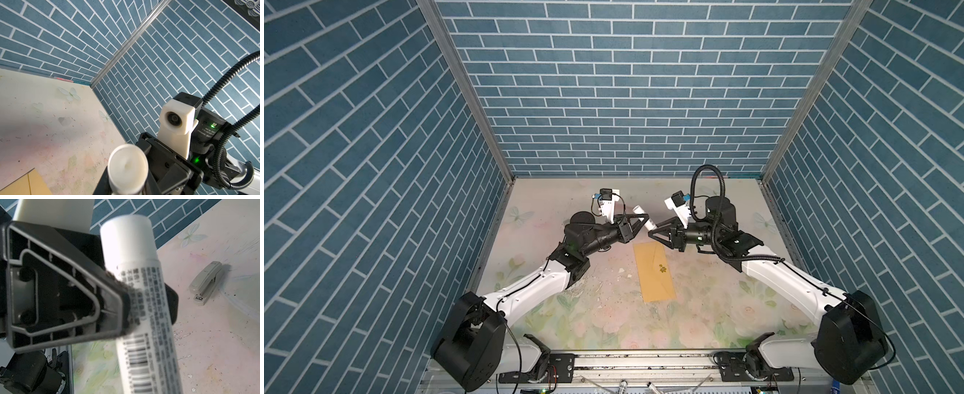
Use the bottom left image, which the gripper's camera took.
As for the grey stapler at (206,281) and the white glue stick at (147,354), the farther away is the grey stapler.
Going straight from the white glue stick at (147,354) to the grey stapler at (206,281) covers 38.1 centimetres.
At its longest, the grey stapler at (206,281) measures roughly 10.0 centimetres.
